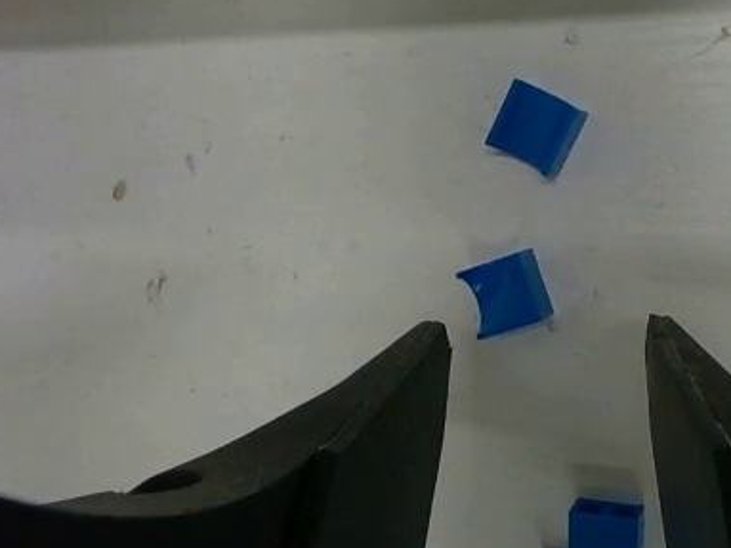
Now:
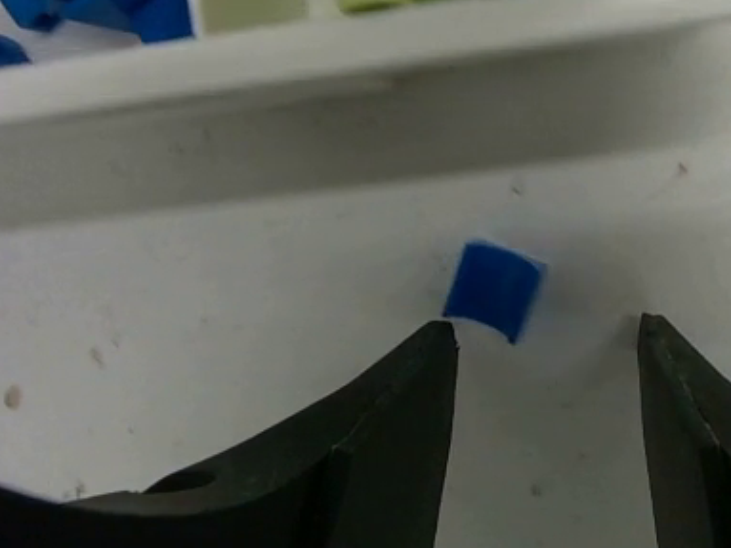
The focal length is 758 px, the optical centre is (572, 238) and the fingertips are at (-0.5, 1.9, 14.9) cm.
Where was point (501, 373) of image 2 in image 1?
[532, 208]
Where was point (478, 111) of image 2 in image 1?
out of view
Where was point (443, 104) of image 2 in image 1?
out of view
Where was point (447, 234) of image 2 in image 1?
[499, 75]
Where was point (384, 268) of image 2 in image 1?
[440, 101]
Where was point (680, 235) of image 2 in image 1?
[717, 95]
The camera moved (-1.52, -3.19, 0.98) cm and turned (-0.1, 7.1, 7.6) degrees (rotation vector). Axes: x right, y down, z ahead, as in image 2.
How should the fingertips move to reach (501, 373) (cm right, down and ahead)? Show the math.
In image 1: (532, 208)
Lens distortion: small
Without the rotation = (532, 208) rotated by (0.1, -7.1, -7.6) degrees = (433, 218)
Parallax in y = 218 - 373 = -155 px
Pixels from centre = 218 - 238 = -20 px
Depth = (focal length * move down - pixels from centre * move ahead) / parallax = (758 * (-3.19) - (-20) * 0.98) / (-155) = (-2418.02 - (-19.6)) / (-155) = -2398.42 / (-155) = 15.5 cm
Right of the camera = (x - centre x) * depth / focal length = (501 - 572) * 15.5 / 758 = -1.5 cm
Down from the camera = (y - centre y) * depth / focal length = (373 - 238) * 15.5 / 758 = 2.8 cm
From the fingertips = (right, down, depth) - fingertips = (-1.5, 2.8, 15.5) - (-0.5, 1.9, 14.9) = (-1.0, 0.9, 0.6) cm
Between the fingers? yes
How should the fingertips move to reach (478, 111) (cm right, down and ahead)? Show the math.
In image 1: out of view, so can't triangulate
Depth ~ 15.2 cm
Right of the camera = (x - centre x) * depth / focal length = (478 - 572) * 15.2 / 758 = -1.9 cm
Down from the camera = (y - centre y) * depth / focal length = (111 - 238) * 15.2 / 758 = -2.5 cm
From the fingertips = (right, down, depth) - fingertips = (-1.9, -2.5, 15.2) - (-0.5, 1.9, 14.9) = (-1.4, -4.4, 0.3) cm
Between the fingers? no
